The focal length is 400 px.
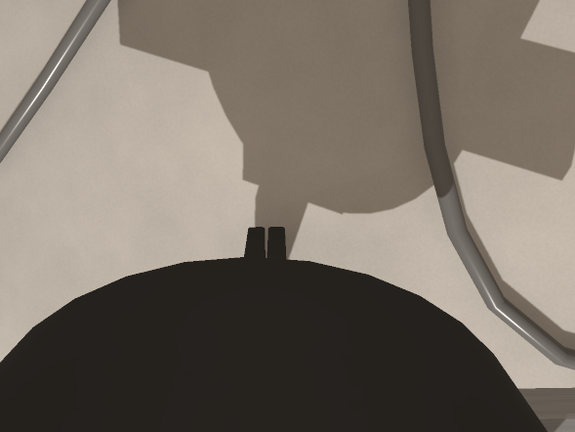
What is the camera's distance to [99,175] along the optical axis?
151 mm

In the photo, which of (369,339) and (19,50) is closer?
(369,339)

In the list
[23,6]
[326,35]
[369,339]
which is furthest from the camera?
[23,6]

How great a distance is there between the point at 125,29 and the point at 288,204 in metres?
0.081

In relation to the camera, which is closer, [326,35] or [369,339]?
[369,339]

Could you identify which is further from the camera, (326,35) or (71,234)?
(71,234)

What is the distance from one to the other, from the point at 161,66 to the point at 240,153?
0.040m

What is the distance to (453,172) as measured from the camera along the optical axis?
11.9 cm

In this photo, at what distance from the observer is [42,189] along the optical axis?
0.521 feet

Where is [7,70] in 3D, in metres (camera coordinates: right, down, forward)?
(-0.107, -0.055, 0.152)

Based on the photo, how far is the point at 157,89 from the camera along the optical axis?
13.7 cm

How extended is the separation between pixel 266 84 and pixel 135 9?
5.2 centimetres

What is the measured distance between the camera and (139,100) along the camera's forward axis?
140 mm

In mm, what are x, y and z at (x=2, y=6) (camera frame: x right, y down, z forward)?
(-105, -77, 146)

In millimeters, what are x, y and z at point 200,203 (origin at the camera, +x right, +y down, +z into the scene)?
(-31, -4, 142)

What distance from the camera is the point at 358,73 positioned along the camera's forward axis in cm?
12.0

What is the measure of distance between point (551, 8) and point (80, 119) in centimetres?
15.3

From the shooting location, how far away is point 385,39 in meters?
0.116

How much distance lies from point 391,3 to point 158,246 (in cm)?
11.2

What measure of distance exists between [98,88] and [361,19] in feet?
0.309

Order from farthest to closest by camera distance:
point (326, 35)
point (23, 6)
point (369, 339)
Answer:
point (23, 6), point (326, 35), point (369, 339)

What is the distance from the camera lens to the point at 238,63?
12.8 cm

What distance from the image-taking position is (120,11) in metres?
0.135
